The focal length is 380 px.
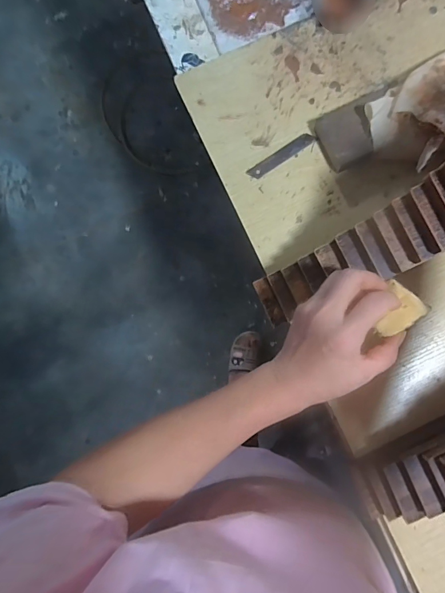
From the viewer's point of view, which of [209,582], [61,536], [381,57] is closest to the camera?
[209,582]

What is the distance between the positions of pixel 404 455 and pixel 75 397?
51.93 inches

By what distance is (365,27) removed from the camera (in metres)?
0.471

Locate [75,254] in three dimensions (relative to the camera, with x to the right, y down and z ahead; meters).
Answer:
(-0.517, -0.156, 1.422)

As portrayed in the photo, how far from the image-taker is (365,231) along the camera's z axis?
34.6 centimetres

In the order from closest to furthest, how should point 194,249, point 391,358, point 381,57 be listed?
1. point 391,358
2. point 381,57
3. point 194,249

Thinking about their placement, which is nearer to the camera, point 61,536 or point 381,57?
point 61,536

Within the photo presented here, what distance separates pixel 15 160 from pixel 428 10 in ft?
4.783

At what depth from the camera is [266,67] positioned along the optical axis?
1.585 ft

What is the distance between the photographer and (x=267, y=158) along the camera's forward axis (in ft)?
1.557

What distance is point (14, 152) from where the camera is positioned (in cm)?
147.8

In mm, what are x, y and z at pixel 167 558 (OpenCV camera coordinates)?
(-32, 162, 251)

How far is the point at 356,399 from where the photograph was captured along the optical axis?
17.53 inches

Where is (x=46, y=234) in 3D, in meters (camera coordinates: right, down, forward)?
(-0.616, -0.226, 1.421)

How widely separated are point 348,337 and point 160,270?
1155 mm

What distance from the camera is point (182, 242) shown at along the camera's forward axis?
1.377 meters

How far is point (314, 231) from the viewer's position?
461 mm

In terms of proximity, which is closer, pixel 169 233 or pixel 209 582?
pixel 209 582

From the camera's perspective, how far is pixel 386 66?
0.460 m

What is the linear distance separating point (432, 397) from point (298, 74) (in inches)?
17.55

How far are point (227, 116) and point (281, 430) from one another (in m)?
0.966

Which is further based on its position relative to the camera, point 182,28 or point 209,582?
point 182,28

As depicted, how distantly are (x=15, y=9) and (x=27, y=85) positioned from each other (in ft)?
0.986
